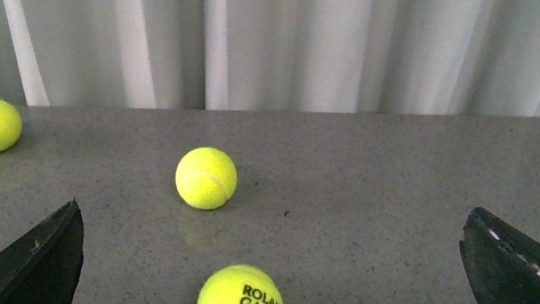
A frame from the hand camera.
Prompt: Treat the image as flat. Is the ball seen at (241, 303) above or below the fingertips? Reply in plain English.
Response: The ball seen at (241, 303) appears below the fingertips in the image.

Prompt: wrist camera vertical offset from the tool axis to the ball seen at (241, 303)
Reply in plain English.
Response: Nudge it 218 mm down.

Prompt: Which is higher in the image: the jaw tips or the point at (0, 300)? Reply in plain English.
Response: In the image, the jaw tips appear higher than the point at (0, 300).

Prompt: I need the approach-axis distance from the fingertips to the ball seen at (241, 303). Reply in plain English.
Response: 145 mm along the approach axis.

